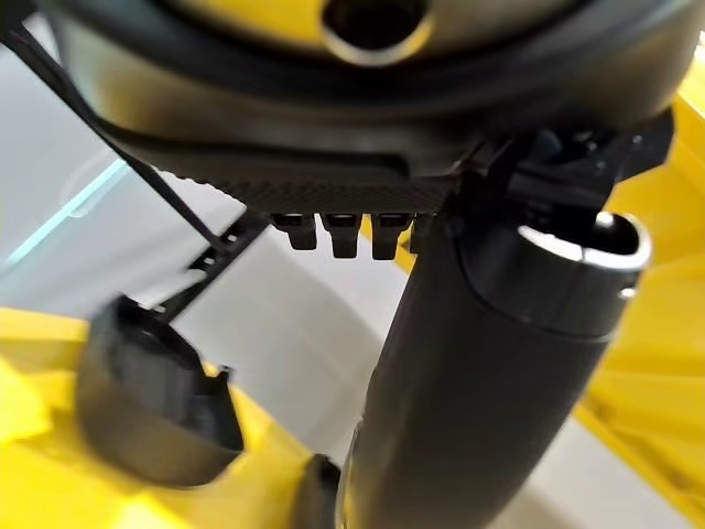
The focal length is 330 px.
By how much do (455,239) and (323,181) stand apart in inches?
1.03

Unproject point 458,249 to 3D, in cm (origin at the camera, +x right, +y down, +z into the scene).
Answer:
(1.6, -0.5, 6.0)

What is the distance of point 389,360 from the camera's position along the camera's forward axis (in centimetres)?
7.8

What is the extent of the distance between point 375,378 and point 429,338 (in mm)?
25

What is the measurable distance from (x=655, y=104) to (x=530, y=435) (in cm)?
6.1

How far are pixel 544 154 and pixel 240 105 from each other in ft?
0.16

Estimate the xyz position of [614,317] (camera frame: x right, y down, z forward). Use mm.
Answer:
(42, 7, 57)

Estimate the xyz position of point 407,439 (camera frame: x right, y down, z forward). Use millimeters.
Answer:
(9, 36, 75)

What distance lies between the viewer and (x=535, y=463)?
0.235ft

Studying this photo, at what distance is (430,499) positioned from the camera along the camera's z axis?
0.08 m

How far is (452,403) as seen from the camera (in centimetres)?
6.8

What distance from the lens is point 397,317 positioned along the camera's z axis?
0.253 ft

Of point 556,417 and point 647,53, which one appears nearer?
point 647,53

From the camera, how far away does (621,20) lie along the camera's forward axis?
0.04m

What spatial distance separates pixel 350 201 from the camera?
0.08 metres

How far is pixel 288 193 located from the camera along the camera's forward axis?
0.07 meters

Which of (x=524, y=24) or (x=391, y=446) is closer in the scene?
(x=524, y=24)

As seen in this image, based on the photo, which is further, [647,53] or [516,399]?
[516,399]

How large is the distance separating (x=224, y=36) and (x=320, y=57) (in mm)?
13

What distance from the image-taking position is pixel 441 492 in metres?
0.08
